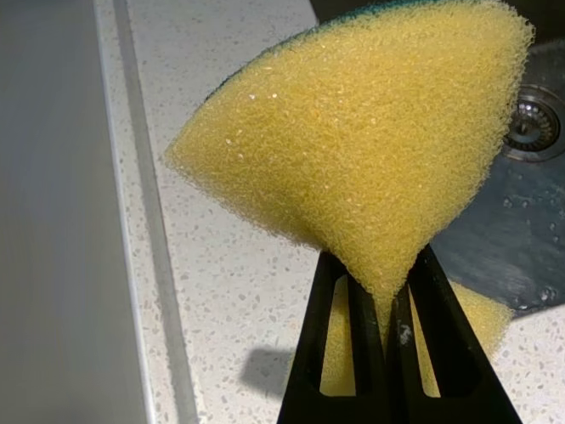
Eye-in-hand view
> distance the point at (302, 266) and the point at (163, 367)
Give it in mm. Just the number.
110
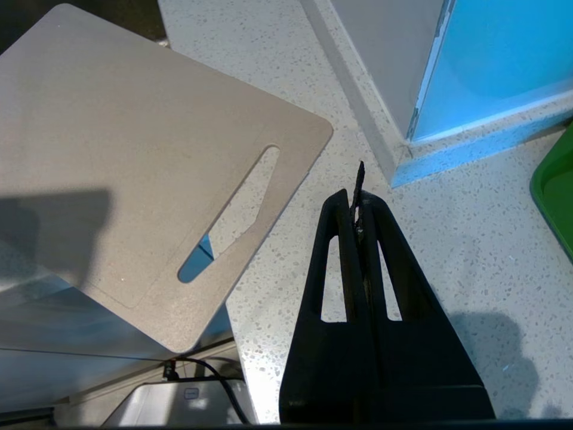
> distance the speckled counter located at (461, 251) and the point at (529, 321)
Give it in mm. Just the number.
78
